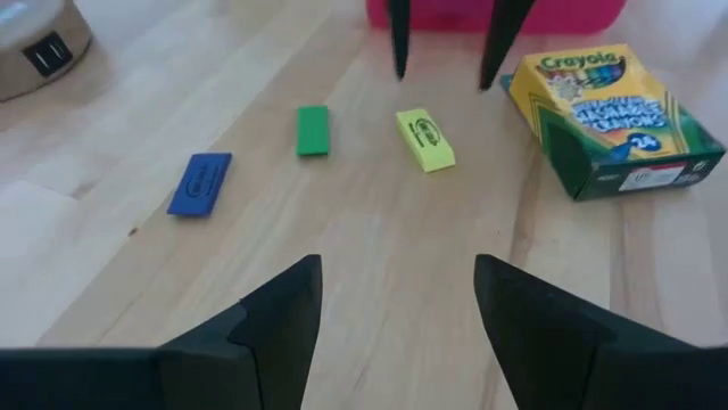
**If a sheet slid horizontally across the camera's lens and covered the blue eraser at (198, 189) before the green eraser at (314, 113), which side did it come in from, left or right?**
Left.

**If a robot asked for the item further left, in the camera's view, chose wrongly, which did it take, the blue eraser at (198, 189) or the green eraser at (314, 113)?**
The green eraser.

